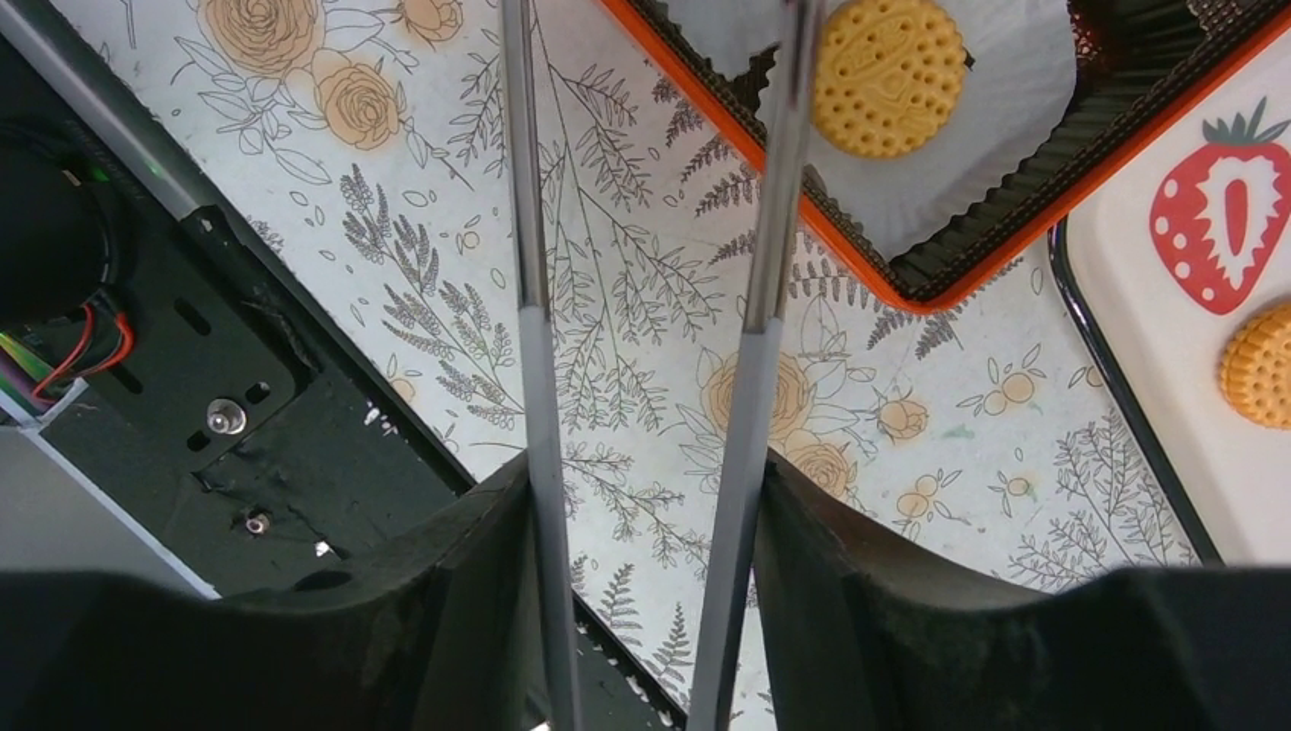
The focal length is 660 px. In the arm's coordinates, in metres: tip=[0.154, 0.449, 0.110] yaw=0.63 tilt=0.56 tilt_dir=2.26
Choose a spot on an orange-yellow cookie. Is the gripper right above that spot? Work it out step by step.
Orange-yellow cookie: pixel (1256, 354)
Where the gripper would land: (660, 336)
Offset right in the picture ≈ 0.208 m
Offset up in the picture ≈ -0.002 m
Picture right, in the arm's axes = (cos(yaw), sin(yaw)) = (cos(0.63), sin(0.63)) = (0.808, 0.589)
Picture up, in the arm's axes = (-sin(yaw), cos(yaw)) = (-0.589, 0.808)
Move = offset right * picture right + offset up * picture up = 0.208 * (0.808, 0.589) + (-0.002) * (-0.589, 0.808) = (0.169, 0.121) m
New position = tip + move = (0.154, 0.449) + (0.169, 0.121) = (0.323, 0.570) m
Length of the move = sqrt(0.169^2 + 0.121^2) = 0.208 m
Lined up (within 0.02 m)? 0.208 >= 0.02, so no
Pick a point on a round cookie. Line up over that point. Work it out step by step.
Round cookie: pixel (889, 61)
Where the gripper would land: (660, 336)
Offset right in the picture ≈ 0.071 m
Offset up in the picture ≈ 0.092 m
Picture right, in the arm's axes = (cos(yaw), sin(yaw)) = (cos(0.63), sin(0.63)) = (0.808, 0.589)
Picture up, in the arm's axes = (-sin(yaw), cos(yaw)) = (-0.589, 0.808)
Move = offset right * picture right + offset up * picture up = 0.071 * (0.808, 0.589) + 0.092 * (-0.589, 0.808) = (0.003, 0.116) m
New position = tip + move = (0.154, 0.449) + (0.003, 0.116) = (0.157, 0.565) m
Length of the move = sqrt(0.003^2 + 0.116^2) = 0.116 m
Already lined up (within 0.02 m)? 0.116 >= 0.02, so no
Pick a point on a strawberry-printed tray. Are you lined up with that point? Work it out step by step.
Strawberry-printed tray: pixel (1176, 262)
Where the gripper would land: (660, 336)
Offset right in the picture ≈ 0.182 m
Offset up in the picture ≈ 0.028 m
Picture right, in the arm's axes = (cos(yaw), sin(yaw)) = (cos(0.63), sin(0.63)) = (0.808, 0.589)
Picture up, in the arm's axes = (-sin(yaw), cos(yaw)) = (-0.589, 0.808)
Move = offset right * picture right + offset up * picture up = 0.182 * (0.808, 0.589) + 0.028 * (-0.589, 0.808) = (0.131, 0.130) m
New position = tip + move = (0.154, 0.449) + (0.131, 0.130) = (0.285, 0.579) m
Length of the move = sqrt(0.131^2 + 0.130^2) = 0.185 m
Lined up (within 0.02 m)? 0.185 >= 0.02, so no
